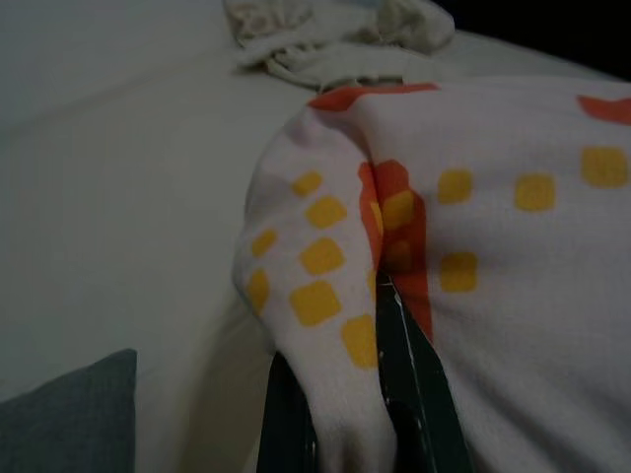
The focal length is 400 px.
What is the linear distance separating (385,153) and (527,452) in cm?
7.2

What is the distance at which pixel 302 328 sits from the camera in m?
0.071

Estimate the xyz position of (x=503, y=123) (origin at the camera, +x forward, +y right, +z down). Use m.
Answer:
(0.098, 0.045, -0.027)

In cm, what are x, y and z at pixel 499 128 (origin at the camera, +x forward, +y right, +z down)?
(9.7, 4.4, -2.6)

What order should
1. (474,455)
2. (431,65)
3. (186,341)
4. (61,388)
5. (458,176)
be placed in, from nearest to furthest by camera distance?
(474,455) → (458,176) → (61,388) → (186,341) → (431,65)

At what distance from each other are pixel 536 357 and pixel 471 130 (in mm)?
55

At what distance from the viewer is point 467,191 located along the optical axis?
0.093 metres

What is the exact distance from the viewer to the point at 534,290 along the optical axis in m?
0.079

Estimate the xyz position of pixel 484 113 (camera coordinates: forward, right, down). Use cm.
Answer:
(10.3, 4.3, -3.1)

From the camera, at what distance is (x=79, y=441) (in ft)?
0.806

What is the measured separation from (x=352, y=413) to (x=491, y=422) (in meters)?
0.030

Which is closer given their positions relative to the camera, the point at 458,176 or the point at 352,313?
the point at 352,313

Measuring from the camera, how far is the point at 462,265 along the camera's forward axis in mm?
89

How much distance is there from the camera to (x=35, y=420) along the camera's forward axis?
257mm

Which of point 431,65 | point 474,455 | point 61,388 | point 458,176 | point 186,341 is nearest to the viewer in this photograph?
point 474,455

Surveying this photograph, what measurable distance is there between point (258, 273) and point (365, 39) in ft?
2.758

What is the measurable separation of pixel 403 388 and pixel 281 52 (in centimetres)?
82.3

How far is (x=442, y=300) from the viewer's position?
0.089 m

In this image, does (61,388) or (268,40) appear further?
(268,40)

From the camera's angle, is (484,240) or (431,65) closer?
(484,240)

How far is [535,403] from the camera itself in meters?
0.071

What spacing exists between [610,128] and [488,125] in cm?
2.6

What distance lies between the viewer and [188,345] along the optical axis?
35.5 cm
